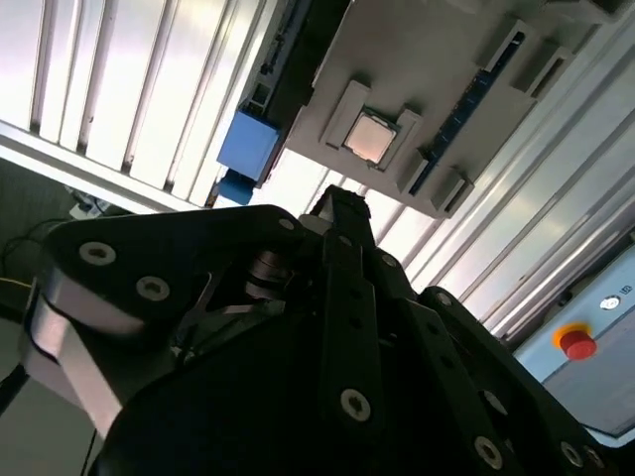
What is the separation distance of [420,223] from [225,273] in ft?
0.98

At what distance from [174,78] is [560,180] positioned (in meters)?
0.34

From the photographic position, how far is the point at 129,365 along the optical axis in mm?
68

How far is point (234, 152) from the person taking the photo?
17.7cm

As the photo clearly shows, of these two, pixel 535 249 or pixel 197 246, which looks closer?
pixel 197 246

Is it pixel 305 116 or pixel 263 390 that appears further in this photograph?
pixel 305 116

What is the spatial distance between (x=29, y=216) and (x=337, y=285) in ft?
5.29

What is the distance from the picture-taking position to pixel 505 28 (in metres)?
0.27

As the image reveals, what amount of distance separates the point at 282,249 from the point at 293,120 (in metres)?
0.08

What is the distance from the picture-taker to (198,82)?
0.32 metres

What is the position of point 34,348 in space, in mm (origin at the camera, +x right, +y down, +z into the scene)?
(-57, 23, 79)

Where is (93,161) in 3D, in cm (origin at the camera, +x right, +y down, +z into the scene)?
(-20.1, -6.8, 35.3)

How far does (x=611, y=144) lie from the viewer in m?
0.33

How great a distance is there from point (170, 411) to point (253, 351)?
0.02 metres

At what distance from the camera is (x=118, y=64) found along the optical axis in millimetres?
310

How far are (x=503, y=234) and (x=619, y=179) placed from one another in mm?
107

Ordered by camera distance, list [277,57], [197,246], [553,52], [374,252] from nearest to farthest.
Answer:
[197,246] < [374,252] < [277,57] < [553,52]

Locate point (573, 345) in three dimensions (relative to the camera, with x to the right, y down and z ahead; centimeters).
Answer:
(25.1, 10.6, 37.8)

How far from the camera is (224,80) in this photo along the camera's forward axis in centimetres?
31.4

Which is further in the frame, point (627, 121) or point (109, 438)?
point (627, 121)

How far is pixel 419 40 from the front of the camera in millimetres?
285

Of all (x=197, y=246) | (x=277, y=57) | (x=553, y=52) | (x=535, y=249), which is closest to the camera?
(x=197, y=246)

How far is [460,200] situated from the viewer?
33.0 centimetres
